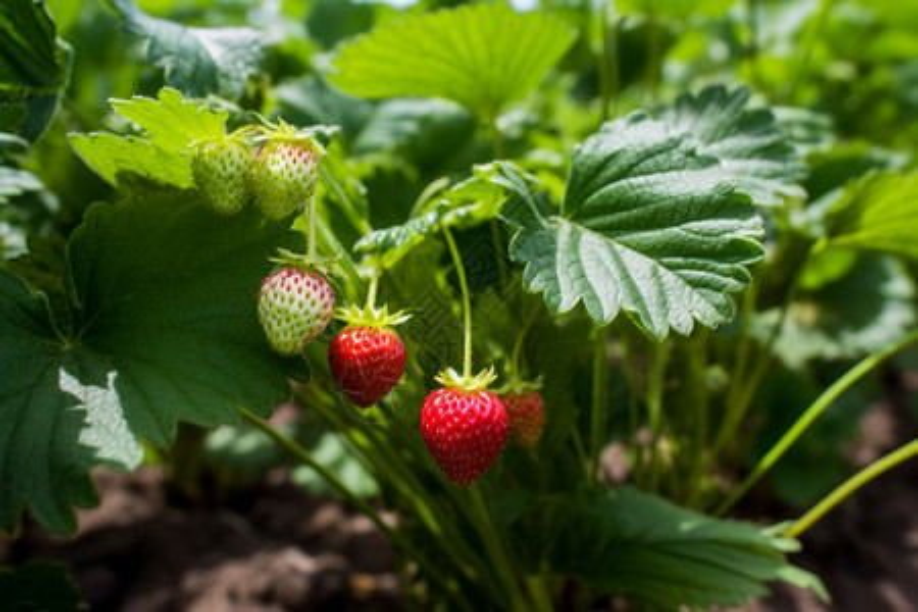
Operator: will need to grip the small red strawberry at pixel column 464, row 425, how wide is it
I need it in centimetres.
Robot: 2.3cm
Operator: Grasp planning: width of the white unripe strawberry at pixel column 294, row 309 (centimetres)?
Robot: 2.3cm
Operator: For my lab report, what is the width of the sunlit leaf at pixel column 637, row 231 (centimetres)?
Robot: 7.4cm
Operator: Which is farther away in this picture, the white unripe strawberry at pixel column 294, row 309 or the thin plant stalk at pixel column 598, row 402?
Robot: The thin plant stalk
